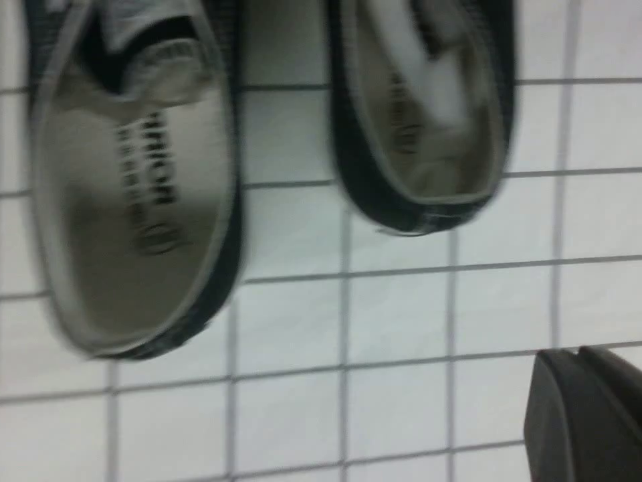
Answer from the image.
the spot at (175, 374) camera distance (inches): 10
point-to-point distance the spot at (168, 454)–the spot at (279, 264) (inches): 4
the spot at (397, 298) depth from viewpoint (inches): 11
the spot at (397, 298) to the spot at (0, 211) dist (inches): 7
